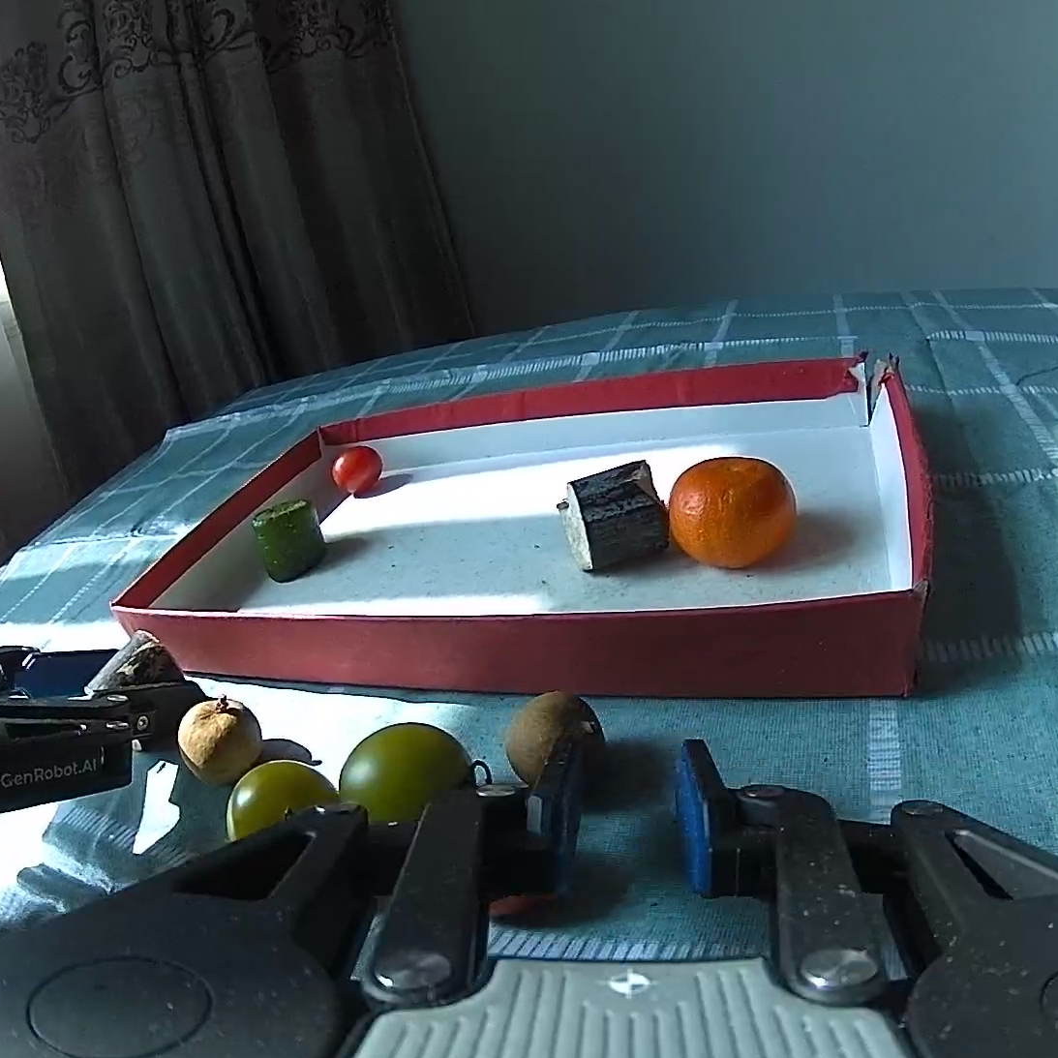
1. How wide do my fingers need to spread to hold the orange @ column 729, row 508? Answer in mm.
Approx. 44 mm.
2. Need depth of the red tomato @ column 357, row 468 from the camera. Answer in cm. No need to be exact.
Approx. 37 cm.
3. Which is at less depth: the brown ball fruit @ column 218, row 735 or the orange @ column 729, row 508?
The brown ball fruit.
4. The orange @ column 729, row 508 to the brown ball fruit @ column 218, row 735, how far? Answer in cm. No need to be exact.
Approx. 18 cm.
